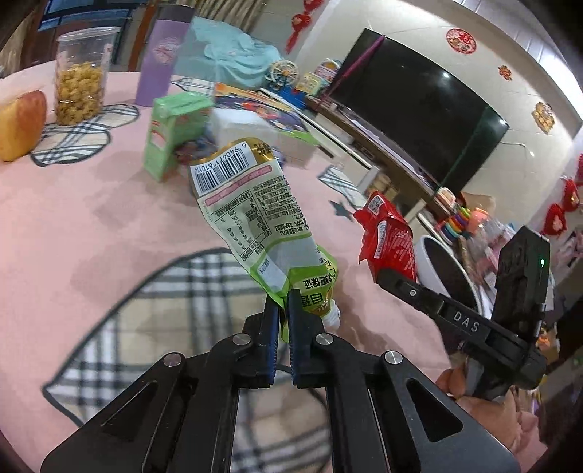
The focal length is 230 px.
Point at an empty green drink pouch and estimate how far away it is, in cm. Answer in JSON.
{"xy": [251, 215], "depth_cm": 10.3}
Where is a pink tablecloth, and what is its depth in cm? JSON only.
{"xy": [91, 226], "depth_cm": 13.2}
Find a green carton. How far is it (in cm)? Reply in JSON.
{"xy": [171, 135], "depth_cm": 15.8}
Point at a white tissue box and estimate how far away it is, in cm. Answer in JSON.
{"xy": [248, 127], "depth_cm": 17.4}
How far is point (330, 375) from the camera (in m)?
0.062
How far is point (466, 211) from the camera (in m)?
0.973
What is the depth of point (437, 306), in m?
0.118
